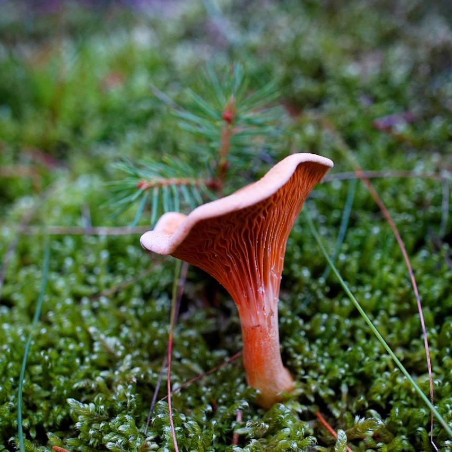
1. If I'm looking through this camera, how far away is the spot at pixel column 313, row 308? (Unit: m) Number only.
0.136
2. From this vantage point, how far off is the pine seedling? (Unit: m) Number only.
0.136
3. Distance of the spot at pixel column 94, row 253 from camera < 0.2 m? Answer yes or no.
Yes
